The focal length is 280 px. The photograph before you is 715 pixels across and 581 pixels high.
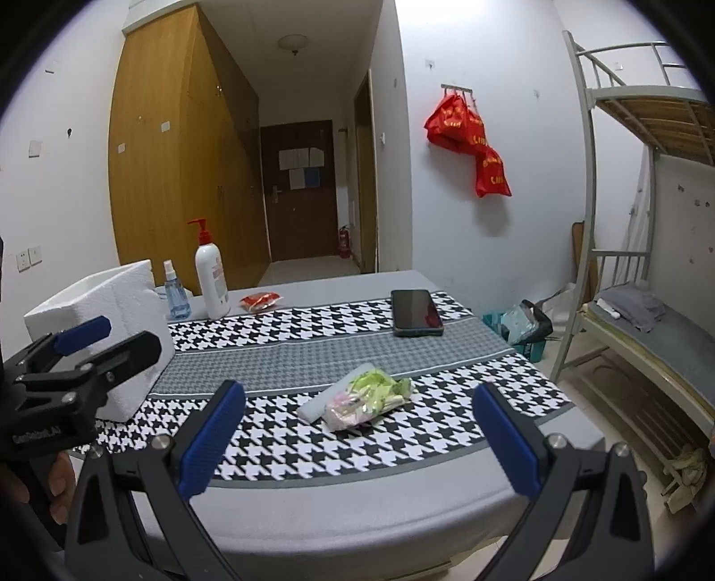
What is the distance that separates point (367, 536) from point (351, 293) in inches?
18.47

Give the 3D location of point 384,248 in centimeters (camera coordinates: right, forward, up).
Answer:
(20.1, 205.0, 42.6)

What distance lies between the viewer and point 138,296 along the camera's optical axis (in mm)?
287

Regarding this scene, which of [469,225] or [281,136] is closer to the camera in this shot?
[469,225]

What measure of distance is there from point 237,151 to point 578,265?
3239 mm

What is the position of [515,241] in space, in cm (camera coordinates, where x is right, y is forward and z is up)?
(100.6, 151.9, 40.3)

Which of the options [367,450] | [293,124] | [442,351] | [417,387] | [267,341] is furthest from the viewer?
[293,124]

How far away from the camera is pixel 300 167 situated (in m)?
3.491

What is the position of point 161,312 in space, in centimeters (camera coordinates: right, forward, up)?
(-30.5, 34.6, -1.3)

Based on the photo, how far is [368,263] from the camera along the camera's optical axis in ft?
9.913

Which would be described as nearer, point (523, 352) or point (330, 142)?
point (523, 352)

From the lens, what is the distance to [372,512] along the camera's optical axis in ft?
0.538

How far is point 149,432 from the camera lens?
8.70 inches

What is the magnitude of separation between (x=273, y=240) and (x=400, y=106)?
9.843 feet

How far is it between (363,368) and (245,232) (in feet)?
8.890

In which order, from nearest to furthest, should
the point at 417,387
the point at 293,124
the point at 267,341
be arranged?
the point at 417,387 → the point at 267,341 → the point at 293,124

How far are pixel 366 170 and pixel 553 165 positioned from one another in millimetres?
1850

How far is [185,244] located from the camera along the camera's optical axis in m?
1.334

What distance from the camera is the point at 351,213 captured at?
3484mm

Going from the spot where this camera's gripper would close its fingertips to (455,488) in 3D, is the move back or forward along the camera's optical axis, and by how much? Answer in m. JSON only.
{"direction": "forward", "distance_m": 0.046}

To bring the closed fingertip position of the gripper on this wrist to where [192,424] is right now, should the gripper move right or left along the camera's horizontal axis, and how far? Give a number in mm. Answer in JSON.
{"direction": "left", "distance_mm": 57}

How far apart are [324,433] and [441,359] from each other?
0.600ft

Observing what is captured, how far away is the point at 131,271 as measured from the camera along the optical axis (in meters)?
0.273

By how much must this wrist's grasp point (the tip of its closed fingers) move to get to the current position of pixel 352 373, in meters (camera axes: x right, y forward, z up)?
(-0.007, 0.187, -0.045)

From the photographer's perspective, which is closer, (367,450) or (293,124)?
(367,450)

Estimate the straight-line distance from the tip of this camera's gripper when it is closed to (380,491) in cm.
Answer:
12.6

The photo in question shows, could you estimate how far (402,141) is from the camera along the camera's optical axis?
1.319 metres
